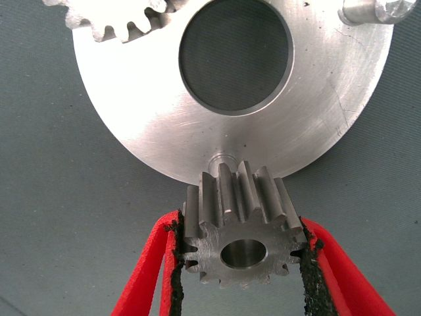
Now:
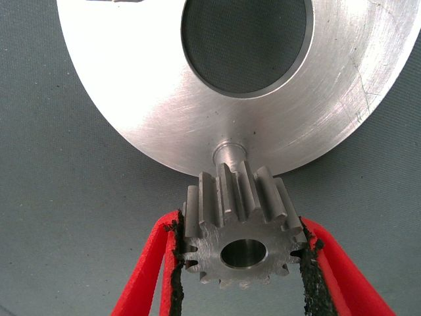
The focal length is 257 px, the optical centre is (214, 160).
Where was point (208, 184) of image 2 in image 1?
on the gripper
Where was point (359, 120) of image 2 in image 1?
[339, 134]
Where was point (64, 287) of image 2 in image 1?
[72, 288]
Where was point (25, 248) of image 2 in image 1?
[37, 250]
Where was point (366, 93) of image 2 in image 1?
[343, 110]
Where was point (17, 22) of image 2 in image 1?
[39, 53]
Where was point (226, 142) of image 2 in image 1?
[220, 154]
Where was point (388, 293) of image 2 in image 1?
hidden
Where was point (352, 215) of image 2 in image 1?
[339, 220]
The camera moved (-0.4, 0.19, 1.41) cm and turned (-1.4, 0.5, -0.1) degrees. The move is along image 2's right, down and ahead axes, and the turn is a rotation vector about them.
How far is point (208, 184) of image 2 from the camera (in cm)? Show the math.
Same point in image 1: it moves with the camera, so can't triangulate
Depth ≈ 8.7 cm
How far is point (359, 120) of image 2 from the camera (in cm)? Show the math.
Same point in image 1: (339, 134)
Lens distortion: small
Corrected for the turn = (339, 134) rotated by (1.4, -0.5, 0.1) degrees = (337, 128)
Shift in x = 337 − 359 = -22 px
Pixels from centre = 337 − 214 = 123 px
Depth = (focal length × move right − pixels from centre × move ahead) / shift = (257 × (-0.4) − 123 × 1.41) / (-22) = (-102.8 − 173.43) / (-22) = -276.23 / (-22) = 12.6 cm
